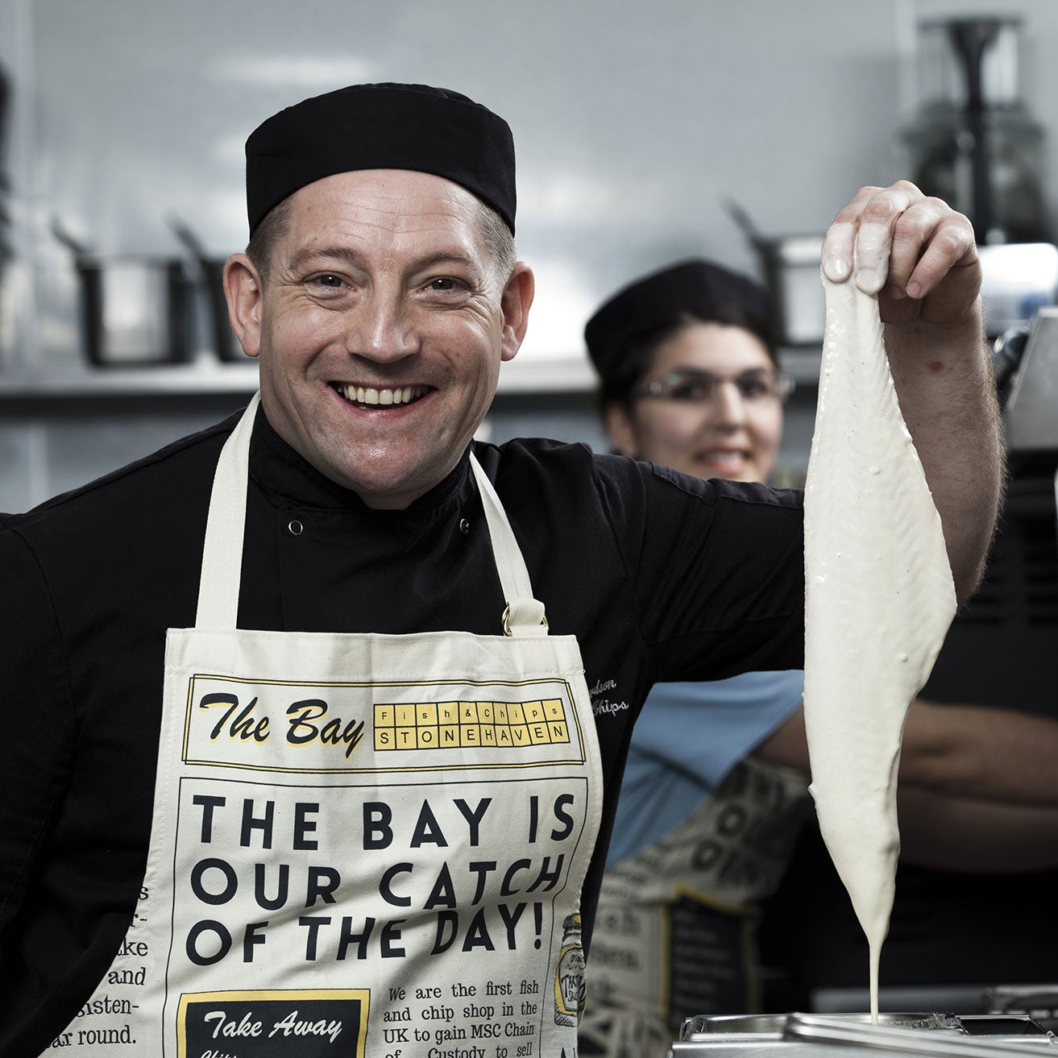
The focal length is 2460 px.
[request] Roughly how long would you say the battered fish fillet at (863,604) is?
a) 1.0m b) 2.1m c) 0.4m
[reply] c) 0.4m
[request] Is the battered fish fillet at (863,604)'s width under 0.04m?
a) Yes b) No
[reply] b) No
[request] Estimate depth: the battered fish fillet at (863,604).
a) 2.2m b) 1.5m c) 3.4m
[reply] b) 1.5m
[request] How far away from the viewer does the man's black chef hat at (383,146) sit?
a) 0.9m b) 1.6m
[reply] b) 1.6m
